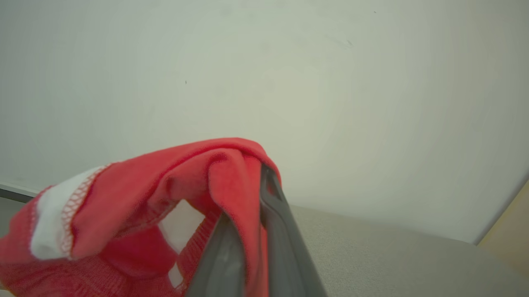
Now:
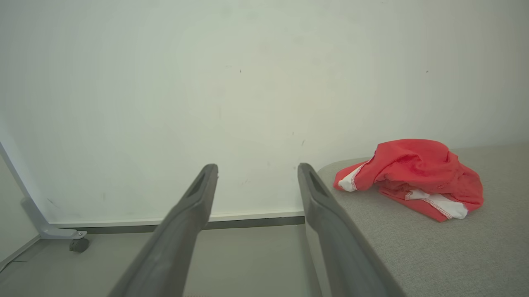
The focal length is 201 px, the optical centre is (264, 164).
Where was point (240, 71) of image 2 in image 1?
[194, 82]
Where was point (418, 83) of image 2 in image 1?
[343, 156]
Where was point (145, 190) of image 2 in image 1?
[52, 156]
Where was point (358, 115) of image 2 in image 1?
[287, 163]
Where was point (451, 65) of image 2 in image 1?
[372, 153]
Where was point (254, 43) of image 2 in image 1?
[216, 64]
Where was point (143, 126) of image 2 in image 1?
[74, 90]
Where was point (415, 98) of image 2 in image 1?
[336, 168]
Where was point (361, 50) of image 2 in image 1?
[306, 111]
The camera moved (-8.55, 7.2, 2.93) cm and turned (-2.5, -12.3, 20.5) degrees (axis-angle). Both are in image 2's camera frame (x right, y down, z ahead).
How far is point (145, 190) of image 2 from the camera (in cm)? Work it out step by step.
In image 1: (52, 156)
Lens distortion: too large to triangulate
Depth by eye: about 77.5 cm
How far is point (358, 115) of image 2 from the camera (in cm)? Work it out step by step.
In image 1: (287, 163)
Lens distortion: small
Without the rotation = (287, 163) rotated by (2.5, 12.3, -20.5) degrees = (328, 138)
Disparity in x = 328 - 358 = -30 px
Pixels from centre = 328 - 264 = 64 px
Depth = (focal length * move right - pixels from centre * move ahead) / disparity = (201 * (-8.55) - 64 * 2.93) / (-30) = (-1718.55 - 187.52) / (-30) = -1906.07 / (-30) = 63.5 cm
